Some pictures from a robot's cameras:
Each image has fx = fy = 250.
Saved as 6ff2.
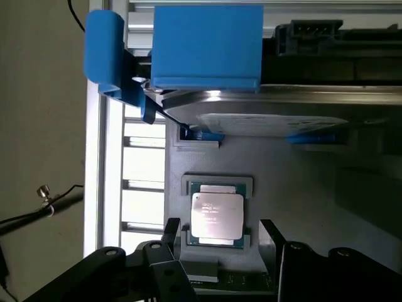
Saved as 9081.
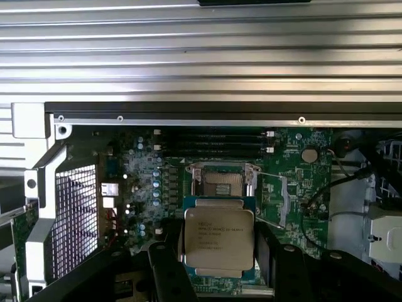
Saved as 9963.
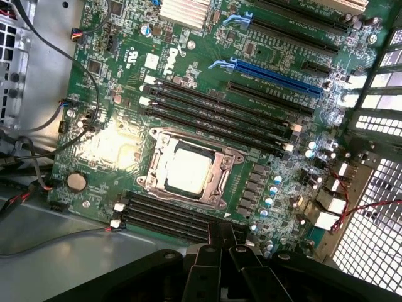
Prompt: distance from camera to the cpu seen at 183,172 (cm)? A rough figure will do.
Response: 26

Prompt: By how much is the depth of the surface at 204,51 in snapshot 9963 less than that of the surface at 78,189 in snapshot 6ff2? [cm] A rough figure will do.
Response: 19

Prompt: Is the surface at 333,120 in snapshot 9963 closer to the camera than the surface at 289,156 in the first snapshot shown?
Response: nope

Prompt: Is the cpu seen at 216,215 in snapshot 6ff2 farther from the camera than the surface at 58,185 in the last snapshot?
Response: nope

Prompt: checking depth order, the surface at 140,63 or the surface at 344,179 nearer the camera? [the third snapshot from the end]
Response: surface at 140,63

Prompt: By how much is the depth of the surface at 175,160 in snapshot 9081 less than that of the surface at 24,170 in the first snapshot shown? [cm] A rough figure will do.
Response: 79

